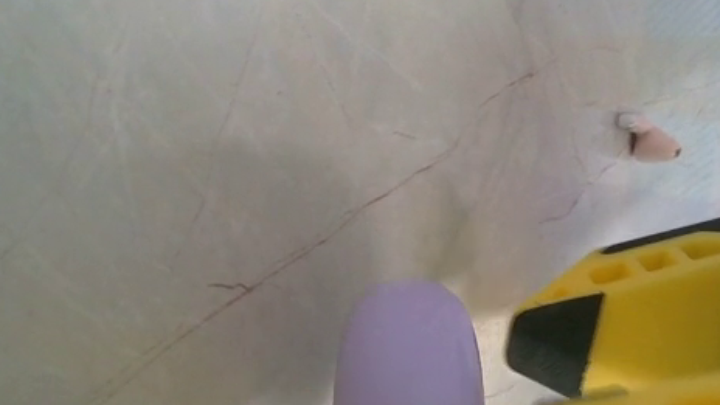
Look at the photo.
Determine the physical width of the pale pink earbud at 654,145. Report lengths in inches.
I'd estimate 0.5 inches.
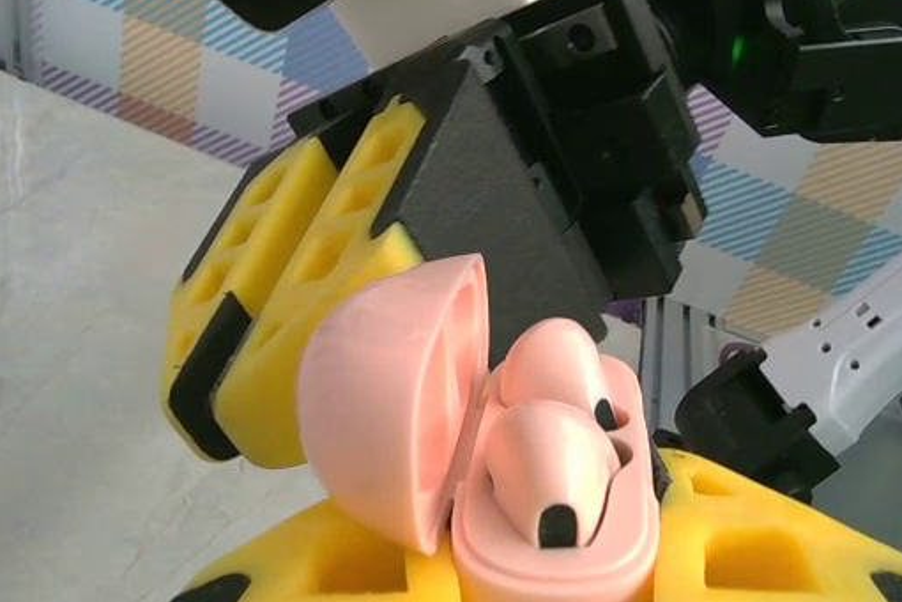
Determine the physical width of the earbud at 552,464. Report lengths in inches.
I'd estimate 0.5 inches.
